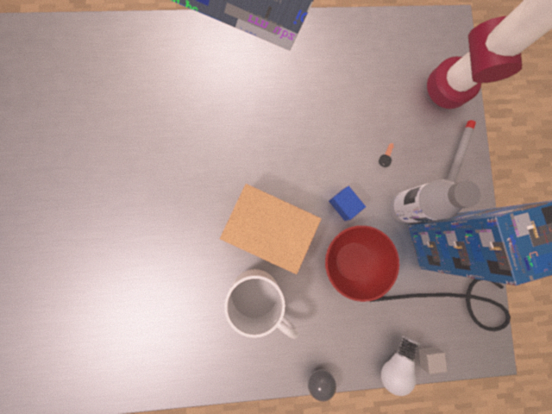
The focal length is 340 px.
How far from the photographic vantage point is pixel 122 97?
51.6cm

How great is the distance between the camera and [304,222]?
450mm

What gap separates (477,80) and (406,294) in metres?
0.31

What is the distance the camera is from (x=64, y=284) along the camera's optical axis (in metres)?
0.48

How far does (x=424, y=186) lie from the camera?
17.09 inches

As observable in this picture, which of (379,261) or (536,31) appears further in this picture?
(379,261)

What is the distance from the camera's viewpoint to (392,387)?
18.26 inches

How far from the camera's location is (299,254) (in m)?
0.45

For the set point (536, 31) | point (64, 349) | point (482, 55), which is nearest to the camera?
point (536, 31)

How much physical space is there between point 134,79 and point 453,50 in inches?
20.09

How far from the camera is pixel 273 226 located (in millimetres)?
447

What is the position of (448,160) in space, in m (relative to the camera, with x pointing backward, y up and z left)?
(-0.540, 0.073, -0.272)

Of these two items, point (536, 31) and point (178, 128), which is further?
point (178, 128)

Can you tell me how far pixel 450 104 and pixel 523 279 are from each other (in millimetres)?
305

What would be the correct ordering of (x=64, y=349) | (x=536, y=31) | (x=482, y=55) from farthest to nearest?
(x=64, y=349)
(x=482, y=55)
(x=536, y=31)

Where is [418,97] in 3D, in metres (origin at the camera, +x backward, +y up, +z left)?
(-0.547, 0.174, -0.228)

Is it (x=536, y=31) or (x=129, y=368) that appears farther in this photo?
(x=129, y=368)

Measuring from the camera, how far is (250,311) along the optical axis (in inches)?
19.46

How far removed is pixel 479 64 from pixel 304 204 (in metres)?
0.29

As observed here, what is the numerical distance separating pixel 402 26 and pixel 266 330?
1.687ft

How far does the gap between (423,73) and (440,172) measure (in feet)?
0.53

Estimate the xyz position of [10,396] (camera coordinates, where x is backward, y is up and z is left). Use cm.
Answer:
(-46.6, -25.8, 36.1)

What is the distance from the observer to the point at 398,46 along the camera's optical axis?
55.3 centimetres
